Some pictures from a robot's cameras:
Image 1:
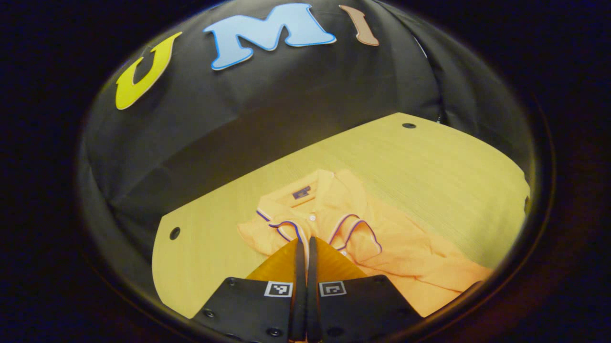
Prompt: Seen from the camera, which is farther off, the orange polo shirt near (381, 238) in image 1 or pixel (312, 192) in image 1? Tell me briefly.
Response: Probably pixel (312, 192) in image 1.

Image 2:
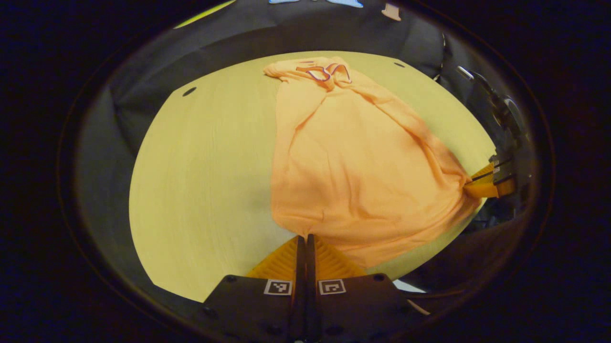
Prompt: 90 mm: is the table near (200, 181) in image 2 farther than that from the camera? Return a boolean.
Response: true

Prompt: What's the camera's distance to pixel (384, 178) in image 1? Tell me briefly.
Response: Maybe 290 mm.

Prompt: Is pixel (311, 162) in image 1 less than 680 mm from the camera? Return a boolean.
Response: true

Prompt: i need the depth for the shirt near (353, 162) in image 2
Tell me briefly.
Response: That's 190 mm.

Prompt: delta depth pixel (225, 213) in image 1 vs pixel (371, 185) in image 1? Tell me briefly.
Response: Looks like 57 mm.

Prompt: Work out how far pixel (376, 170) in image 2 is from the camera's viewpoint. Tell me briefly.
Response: It's 185 mm away.

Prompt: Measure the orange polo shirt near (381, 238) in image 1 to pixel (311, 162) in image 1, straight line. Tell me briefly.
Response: Best guess: 311 mm.

